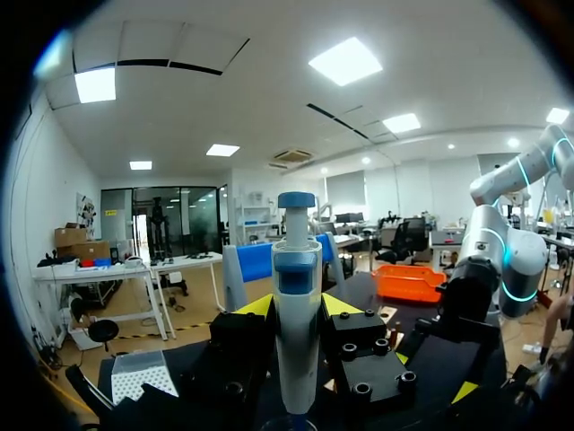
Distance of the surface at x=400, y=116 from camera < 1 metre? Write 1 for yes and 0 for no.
0
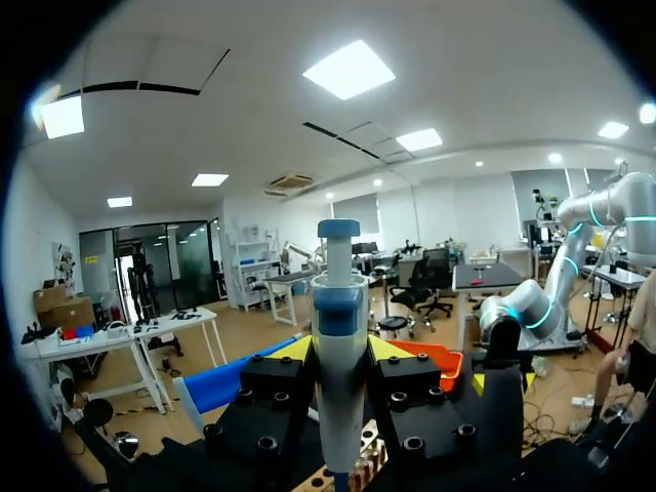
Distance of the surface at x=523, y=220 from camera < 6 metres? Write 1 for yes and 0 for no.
1
